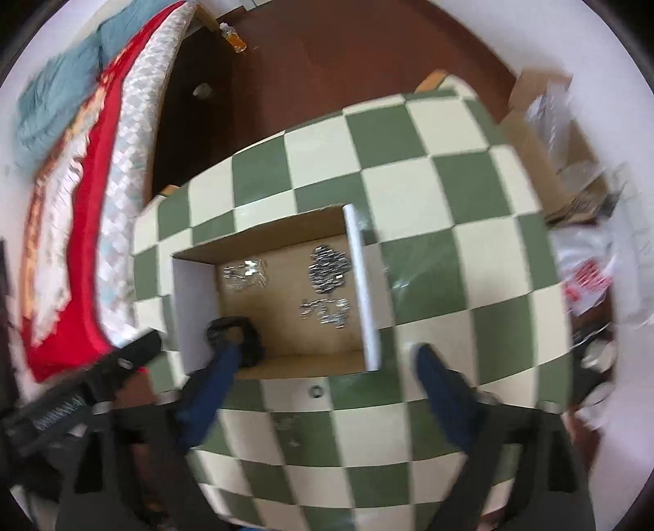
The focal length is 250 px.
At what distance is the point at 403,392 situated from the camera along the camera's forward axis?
22.1 cm

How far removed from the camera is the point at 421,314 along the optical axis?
0.222m

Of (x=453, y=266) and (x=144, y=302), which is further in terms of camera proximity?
(x=144, y=302)

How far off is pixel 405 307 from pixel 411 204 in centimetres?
10.0

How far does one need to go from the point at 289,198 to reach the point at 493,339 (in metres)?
0.257

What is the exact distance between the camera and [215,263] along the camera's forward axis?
0.270 meters

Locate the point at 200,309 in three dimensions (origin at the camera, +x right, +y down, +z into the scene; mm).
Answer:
(-132, 34, 242)

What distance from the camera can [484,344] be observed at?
203 millimetres

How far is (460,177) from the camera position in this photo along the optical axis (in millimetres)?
216

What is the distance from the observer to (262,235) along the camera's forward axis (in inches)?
8.46

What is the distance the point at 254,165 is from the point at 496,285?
0.299 m

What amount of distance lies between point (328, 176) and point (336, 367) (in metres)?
0.188

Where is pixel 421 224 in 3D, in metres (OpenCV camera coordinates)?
(0.092, -0.051, 0.226)

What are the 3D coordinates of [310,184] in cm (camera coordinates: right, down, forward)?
(-1.6, -10.0, 25.7)

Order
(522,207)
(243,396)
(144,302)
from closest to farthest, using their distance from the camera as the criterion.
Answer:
(522,207), (243,396), (144,302)

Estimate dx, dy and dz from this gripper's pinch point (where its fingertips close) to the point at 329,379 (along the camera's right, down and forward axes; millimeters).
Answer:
(3, 66, 111)

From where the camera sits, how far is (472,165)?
0.698ft

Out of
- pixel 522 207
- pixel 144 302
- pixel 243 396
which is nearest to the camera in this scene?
pixel 522 207

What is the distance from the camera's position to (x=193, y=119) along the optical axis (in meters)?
0.900

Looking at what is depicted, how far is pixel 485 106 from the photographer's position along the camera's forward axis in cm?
59.8

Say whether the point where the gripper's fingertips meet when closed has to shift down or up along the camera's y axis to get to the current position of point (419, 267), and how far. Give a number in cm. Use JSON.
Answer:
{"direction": "up", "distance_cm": 4.6}

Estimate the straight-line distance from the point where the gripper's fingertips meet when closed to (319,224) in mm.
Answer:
115

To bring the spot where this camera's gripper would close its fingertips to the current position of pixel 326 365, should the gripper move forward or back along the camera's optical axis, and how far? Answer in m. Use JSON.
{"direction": "forward", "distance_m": 0.065}

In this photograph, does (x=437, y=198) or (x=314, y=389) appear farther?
(x=314, y=389)

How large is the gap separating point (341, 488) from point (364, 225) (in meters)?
0.309

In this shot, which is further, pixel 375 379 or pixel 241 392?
pixel 241 392

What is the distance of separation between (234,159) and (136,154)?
34.5 cm
